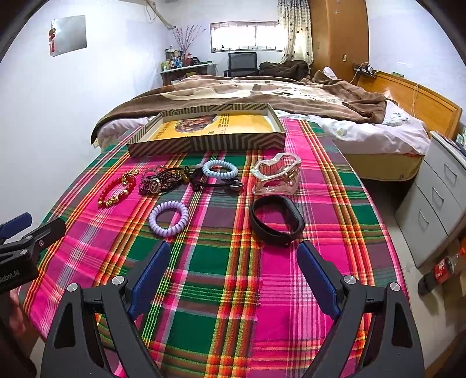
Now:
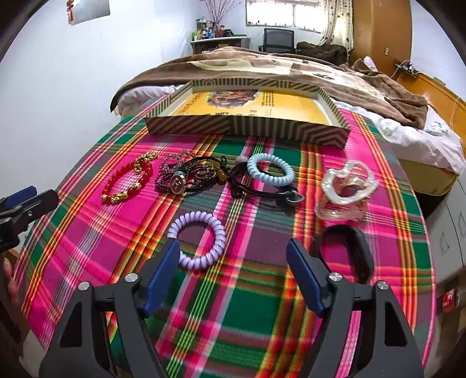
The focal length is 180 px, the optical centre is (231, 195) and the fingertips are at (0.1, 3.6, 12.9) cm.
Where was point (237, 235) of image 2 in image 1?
[197, 213]
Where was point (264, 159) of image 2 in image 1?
[216, 164]
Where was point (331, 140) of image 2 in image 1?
[271, 143]
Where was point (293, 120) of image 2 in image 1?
[239, 134]
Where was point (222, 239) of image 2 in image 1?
[186, 215]
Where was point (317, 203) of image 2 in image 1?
[254, 186]
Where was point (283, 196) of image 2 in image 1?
[227, 184]
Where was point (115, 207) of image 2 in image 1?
[109, 209]
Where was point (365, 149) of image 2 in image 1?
[304, 146]
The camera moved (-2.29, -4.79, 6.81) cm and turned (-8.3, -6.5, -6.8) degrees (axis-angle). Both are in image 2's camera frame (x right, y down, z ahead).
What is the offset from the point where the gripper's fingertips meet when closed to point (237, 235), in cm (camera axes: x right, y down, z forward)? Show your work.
Same point in image 1: (197, 213)
Lens distortion: small
With the camera's turn undone = (197, 213) rotated by (8.3, 6.5, 6.8) degrees = (218, 184)
Parallax in y = 184 - 235 = -51 px
Pixels from centre = 184 - 195 = -11 px
Depth = (focal length · move down - pixels from centre · move ahead) / parallax = (180 · (-4.79) - (-11) · 6.81) / (-51) = (-862.2 - (-74.91)) / (-51) = -787.29 / (-51) = 15.4 cm
Right of the camera = (x - centre x) · depth / focal length = (237 - 231) · 15.4 / 180 = 0.5 cm
Down from the camera = (y - centre y) · depth / focal length = (235 - 195) · 15.4 / 180 = 3.4 cm
Offset = (right, down, depth) - fingertips = (0.5, 3.4, 15.4) - (0.1, 3.6, 12.9) = (0.4, -0.2, 2.5) cm
Would the fingertips close on that exact spot? no
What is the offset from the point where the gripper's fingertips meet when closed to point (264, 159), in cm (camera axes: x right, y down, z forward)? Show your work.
Same point in image 1: (216, 164)
Lens distortion: small
With the camera's turn undone = (216, 164) rotated by (8.3, 6.5, 6.8) degrees = (242, 136)
Parallax in y = 136 - 159 = -23 px
Pixels from centre = 136 - 195 = -59 px
Depth = (focal length · move down - pixels from centre · move ahead) / parallax = (180 · (-4.79) - (-59) · 6.81) / (-23) = (-862.2 - (-401.79)) / (-23) = -460.41 / (-23) = 20.0 cm
Right of the camera = (x - centre x) · depth / focal length = (264 - 231) · 20.0 / 180 = 3.7 cm
Down from the camera = (y - centre y) · depth / focal length = (159 - 195) · 20.0 / 180 = -4.0 cm
Offset = (right, down, depth) - fingertips = (3.7, -4.0, 20.0) - (0.1, 3.6, 12.9) = (3.6, -7.6, 7.1) cm
Would the fingertips close on that exact spot? no
